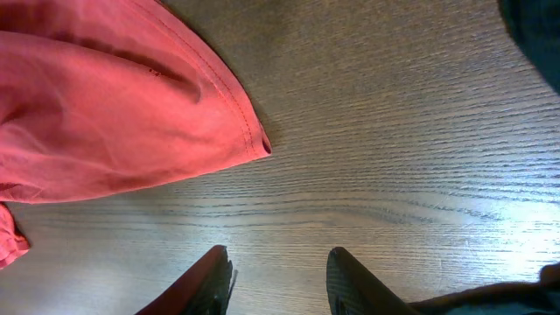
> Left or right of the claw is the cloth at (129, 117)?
left
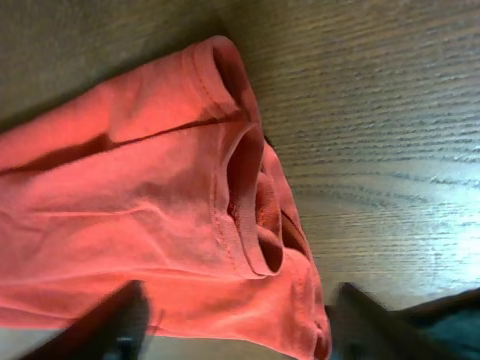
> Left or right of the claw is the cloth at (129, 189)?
left
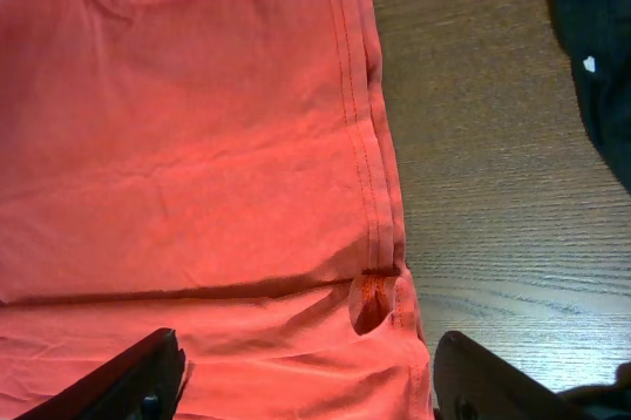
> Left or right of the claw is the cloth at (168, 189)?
left
